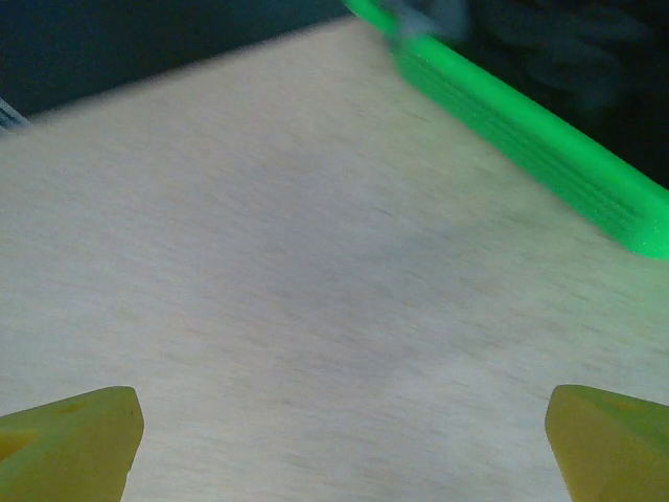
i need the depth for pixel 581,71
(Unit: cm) 23.2
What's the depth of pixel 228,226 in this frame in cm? 37.4
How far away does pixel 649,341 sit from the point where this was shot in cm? 25.2
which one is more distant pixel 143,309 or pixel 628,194 pixel 143,309
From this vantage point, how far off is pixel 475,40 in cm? 27.4
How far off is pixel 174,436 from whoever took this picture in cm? 29.7
